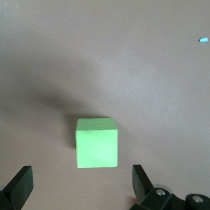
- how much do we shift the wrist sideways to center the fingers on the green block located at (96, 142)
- Estimate: 0.6 inches to the right.
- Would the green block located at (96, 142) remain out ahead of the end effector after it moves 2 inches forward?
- Yes
